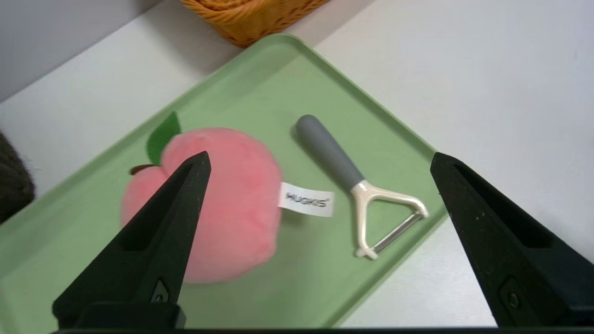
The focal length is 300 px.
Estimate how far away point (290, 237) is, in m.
0.267
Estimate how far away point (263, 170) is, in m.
0.222
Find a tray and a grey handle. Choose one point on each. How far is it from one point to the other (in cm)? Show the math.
Tray: pixel (277, 84), depth: about 33.1 cm
Grey handle: pixel (314, 133), depth: about 28.1 cm
Offset across the image: about 7.2 cm
Depth offset = 33.1 - 28.1 = 5.0 cm
Distance = sqrt(offset across the image^2 + depth offset^2) = sqrt(7.2^2 + 5.0^2) = 8.8 cm
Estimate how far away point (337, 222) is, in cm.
26.8
